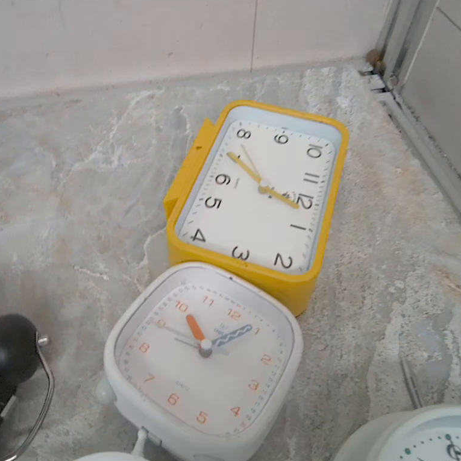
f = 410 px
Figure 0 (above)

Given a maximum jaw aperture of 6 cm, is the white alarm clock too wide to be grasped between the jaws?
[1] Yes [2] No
1
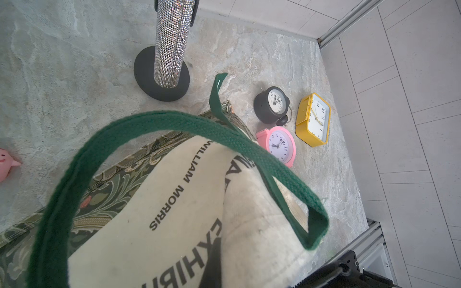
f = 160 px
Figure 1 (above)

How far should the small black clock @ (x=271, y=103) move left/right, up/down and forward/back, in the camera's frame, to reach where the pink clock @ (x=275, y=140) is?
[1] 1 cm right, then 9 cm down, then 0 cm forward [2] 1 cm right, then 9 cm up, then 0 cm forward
1
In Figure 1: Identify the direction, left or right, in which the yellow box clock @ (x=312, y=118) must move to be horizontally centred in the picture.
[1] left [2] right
1
